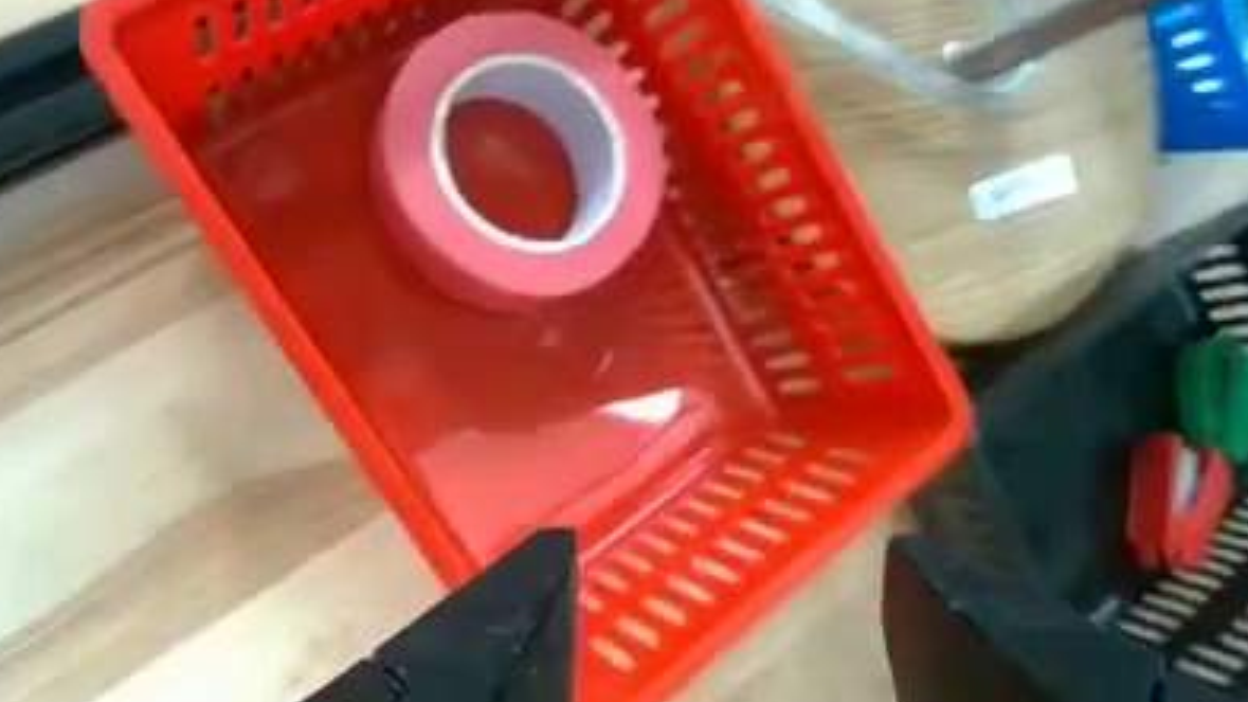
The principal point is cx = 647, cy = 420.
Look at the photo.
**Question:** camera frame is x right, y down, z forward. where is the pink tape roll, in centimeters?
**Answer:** (-2.7, -7.8, 22.2)

